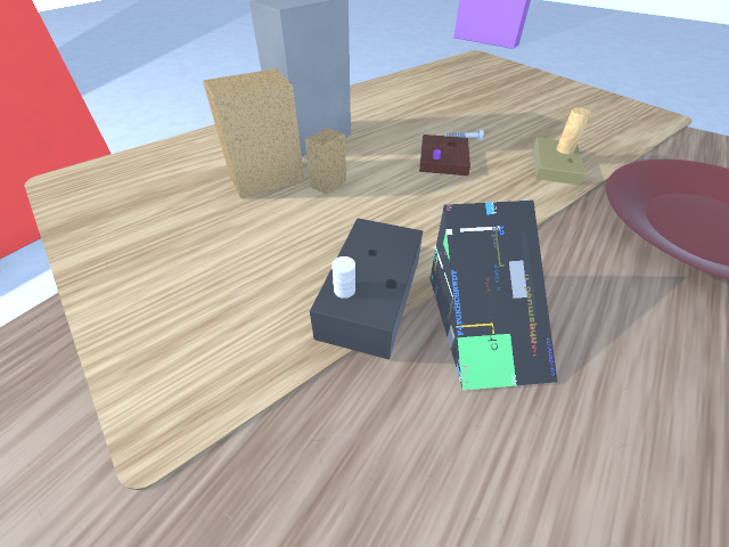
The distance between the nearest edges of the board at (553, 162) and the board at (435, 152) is 6.8 cm.
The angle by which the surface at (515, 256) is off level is 37 deg.
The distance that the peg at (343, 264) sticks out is 2.3 cm.
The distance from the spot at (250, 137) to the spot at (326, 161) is 6.8 cm.
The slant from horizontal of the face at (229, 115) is 90 deg.
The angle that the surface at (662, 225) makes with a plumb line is 89 deg.
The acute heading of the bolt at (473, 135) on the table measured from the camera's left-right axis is 1 deg.
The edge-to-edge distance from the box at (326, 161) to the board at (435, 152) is 7.8 cm.
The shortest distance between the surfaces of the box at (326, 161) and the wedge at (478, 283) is 13.9 cm.
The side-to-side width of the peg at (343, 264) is 1.4 cm.
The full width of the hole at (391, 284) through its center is 0.9 cm.
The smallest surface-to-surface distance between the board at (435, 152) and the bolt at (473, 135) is 1.1 cm.
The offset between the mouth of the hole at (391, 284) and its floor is 0.8 cm.
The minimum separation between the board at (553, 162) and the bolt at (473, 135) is 5.7 cm.
